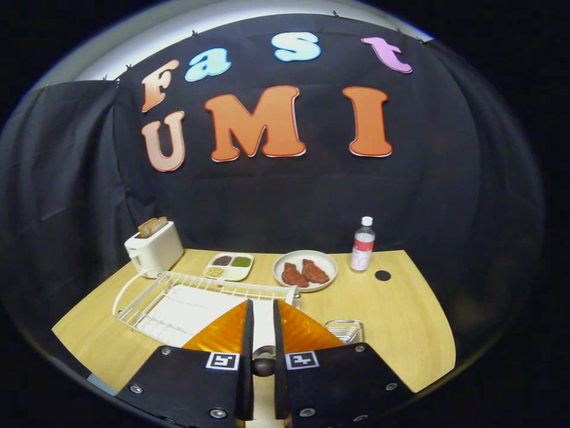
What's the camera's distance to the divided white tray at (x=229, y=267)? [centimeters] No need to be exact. 59
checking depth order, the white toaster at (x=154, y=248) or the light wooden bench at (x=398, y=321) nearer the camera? light wooden bench
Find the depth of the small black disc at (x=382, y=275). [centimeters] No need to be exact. 52
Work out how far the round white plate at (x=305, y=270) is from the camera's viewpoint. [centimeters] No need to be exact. 56
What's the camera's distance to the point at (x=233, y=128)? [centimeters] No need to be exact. 62
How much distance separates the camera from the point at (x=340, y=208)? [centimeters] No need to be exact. 67
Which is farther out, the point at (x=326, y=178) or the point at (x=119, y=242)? point at (x=119, y=242)
